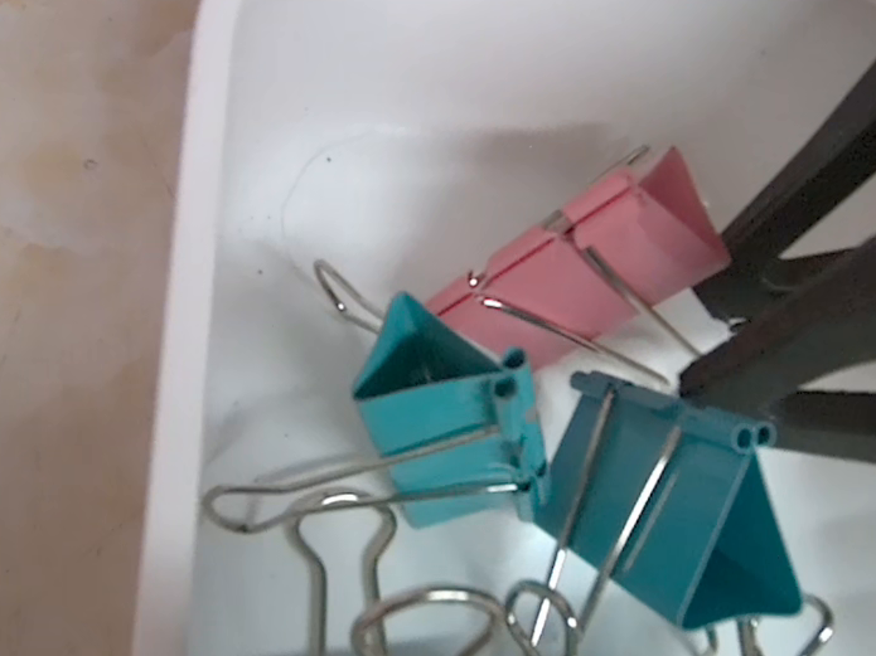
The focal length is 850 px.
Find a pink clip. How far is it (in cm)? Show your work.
Location: (640, 222)
Edges: (548, 219), (611, 328)
Size in pixels = √((611 − 548)² + (328 − 219)²) = 126 px
Actual size ≈ 2.4 cm
Depth = focal length × actual size ÷ size in pixels = 850 × 2.4 ÷ 126 = 16.2 cm
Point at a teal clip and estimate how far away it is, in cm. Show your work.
Location: (657, 474)
Edges: (652, 607), (713, 409)
Size in pixels = √((713 − 652)² + (607 − 409)²) = 207 px
Actual size ≈ 3.2 cm
Depth = focal length × actual size ÷ size in pixels = 850 × 3.2 ÷ 207 = 13.1 cm
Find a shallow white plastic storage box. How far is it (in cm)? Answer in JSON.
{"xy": [464, 27], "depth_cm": 18.0}
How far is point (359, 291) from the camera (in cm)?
18.6
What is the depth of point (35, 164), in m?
0.177
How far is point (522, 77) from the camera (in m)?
0.194
